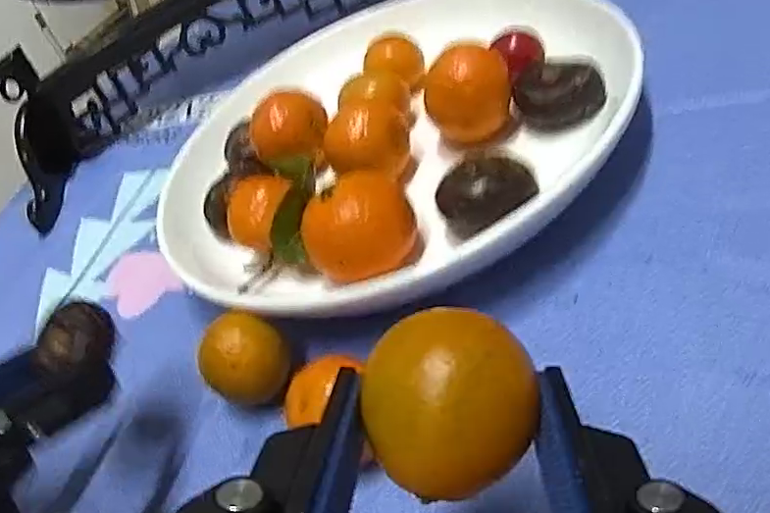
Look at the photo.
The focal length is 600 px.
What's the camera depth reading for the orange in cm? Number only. 10.5
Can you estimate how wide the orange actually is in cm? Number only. 3.4
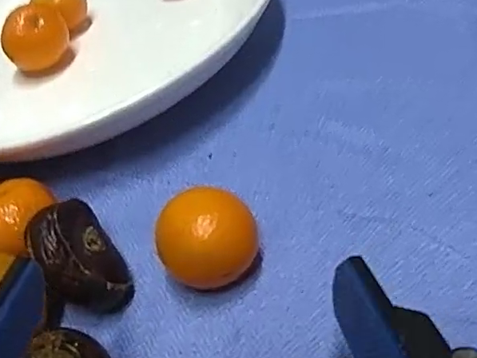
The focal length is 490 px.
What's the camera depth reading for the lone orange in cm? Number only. 15.6
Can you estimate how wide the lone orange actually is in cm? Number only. 3.4
